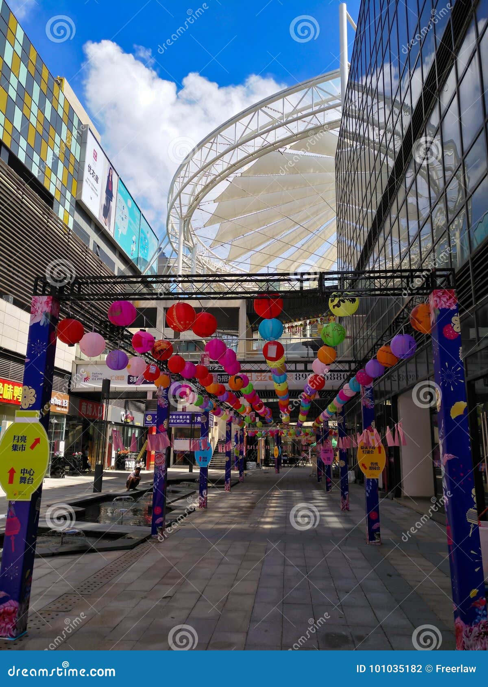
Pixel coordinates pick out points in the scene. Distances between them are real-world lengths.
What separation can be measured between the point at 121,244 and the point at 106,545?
1801 inches

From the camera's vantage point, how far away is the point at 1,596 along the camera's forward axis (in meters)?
5.54

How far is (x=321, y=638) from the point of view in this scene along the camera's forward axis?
17.8ft

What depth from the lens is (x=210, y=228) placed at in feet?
151

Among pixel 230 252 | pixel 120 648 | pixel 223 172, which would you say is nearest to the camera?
pixel 120 648

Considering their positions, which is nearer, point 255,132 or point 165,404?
point 165,404

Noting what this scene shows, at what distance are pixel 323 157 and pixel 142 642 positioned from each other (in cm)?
3785

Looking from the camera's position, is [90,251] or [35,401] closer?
[35,401]

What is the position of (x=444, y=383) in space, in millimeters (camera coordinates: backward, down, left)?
(-6113, 542, -2682)

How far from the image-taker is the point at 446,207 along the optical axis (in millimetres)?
10469

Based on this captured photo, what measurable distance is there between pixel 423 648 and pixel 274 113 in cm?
3345

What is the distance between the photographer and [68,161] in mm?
37281

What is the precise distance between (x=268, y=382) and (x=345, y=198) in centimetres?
1233

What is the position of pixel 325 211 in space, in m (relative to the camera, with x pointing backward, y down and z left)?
(-42.69, -12.34, -7.63)

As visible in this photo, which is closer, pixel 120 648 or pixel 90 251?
pixel 120 648

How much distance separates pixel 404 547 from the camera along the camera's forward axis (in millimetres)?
10750

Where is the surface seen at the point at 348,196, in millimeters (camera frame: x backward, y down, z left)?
(-26594, -8541, -6101)

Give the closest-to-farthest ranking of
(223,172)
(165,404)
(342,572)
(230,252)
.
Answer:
(342,572) → (165,404) → (223,172) → (230,252)

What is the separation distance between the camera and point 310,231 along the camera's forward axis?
145 feet

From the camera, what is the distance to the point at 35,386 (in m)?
6.31

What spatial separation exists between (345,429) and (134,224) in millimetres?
48497

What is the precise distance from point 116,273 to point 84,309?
45629 millimetres

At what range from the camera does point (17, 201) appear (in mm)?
24938
